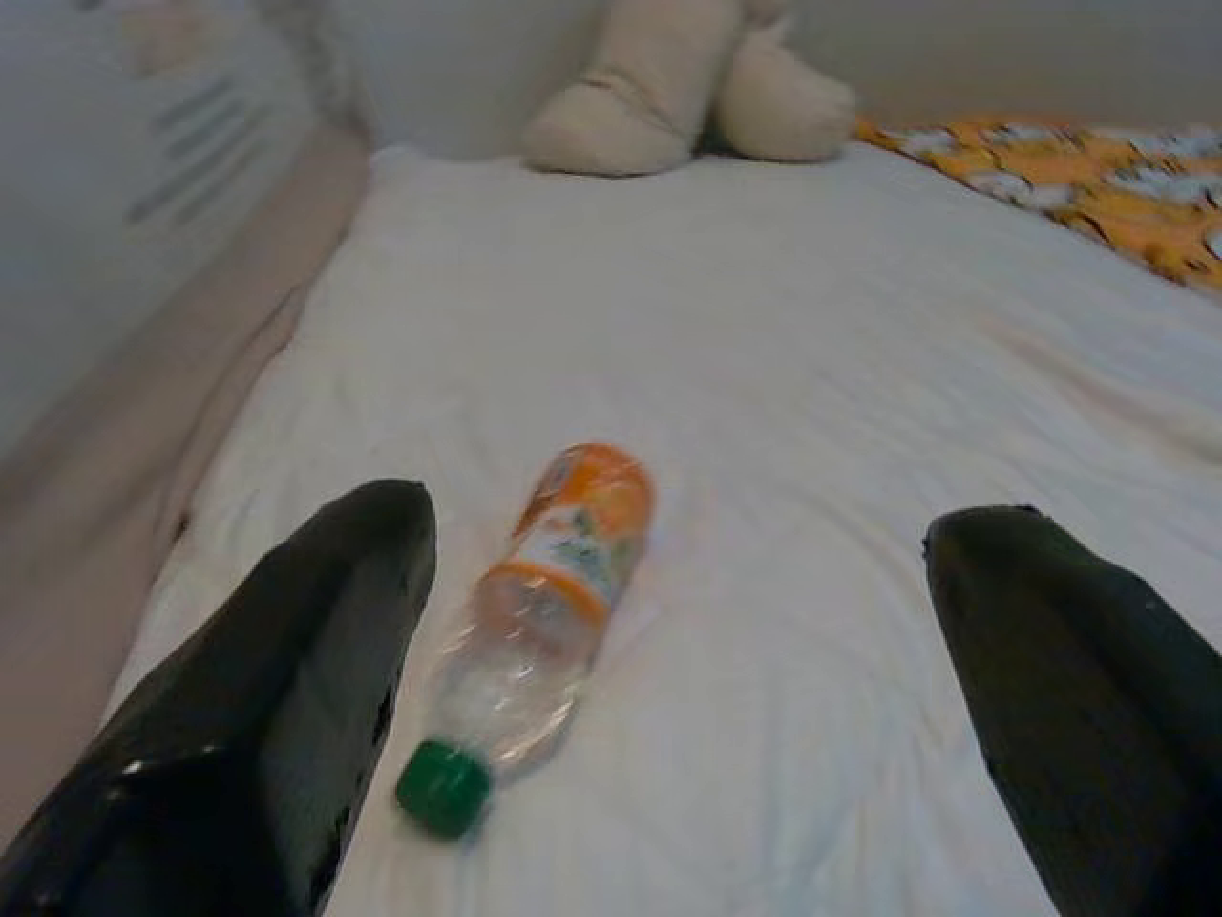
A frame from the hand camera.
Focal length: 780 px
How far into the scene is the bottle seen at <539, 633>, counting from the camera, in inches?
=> It's 12.3 inches away.
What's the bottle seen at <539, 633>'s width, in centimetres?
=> The bottle seen at <539, 633>: about 5.8 centimetres.
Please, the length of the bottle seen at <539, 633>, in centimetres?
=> My estimate is 18.3 centimetres.
